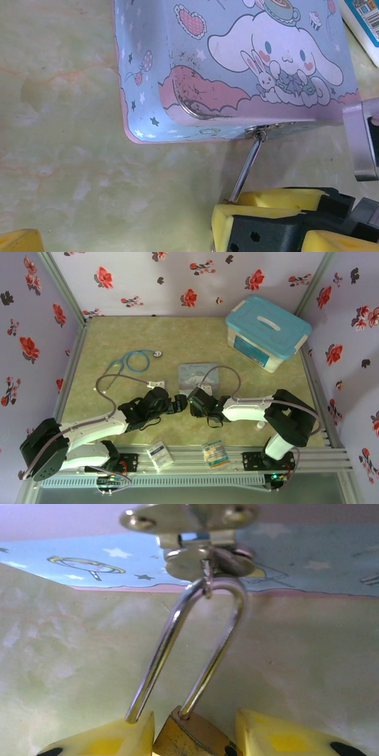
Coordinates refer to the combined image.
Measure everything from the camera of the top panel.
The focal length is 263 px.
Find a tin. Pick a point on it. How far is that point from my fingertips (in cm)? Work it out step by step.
Where the fingertips would meet: at (171, 226), depth ~ 9.5 cm
Tin: at (175, 59), depth ~ 12.1 cm
Forward = object depth - fingertip depth = 12.1 - 9.5 = 2.6 cm
Right of the fingertips ~ 0.2 cm
Down from the fingertips ~ -7.0 cm
Total distance = sqrt(forward**2 + right**2 + down**2) = sqrt(2.6**2 + 0.2**2 + (-7.0)**2) = 7.5 cm
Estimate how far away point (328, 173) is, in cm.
29.5
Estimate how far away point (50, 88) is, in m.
0.163
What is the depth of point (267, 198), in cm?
19.9
